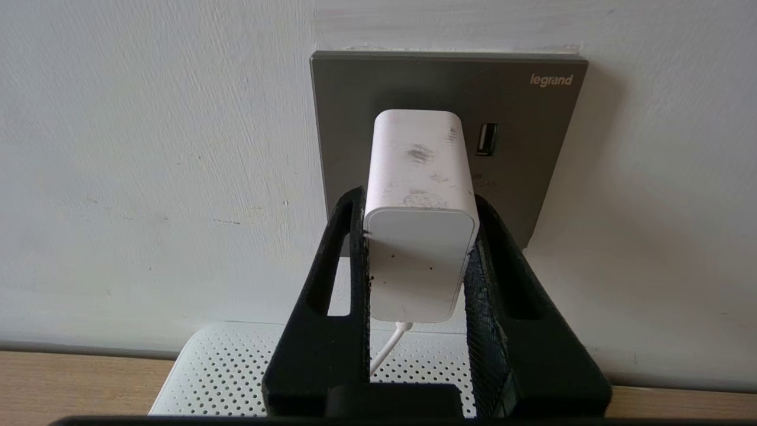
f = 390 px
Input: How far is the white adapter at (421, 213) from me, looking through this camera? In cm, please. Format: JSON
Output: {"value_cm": 10.0}
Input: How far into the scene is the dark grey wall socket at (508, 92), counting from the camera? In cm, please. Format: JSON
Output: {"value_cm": 12.5}
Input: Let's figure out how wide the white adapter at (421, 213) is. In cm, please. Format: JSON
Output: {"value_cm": 3.0}
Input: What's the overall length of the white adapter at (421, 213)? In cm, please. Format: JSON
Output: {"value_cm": 7.1}
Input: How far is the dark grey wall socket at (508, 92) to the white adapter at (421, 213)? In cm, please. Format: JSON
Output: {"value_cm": 5.7}
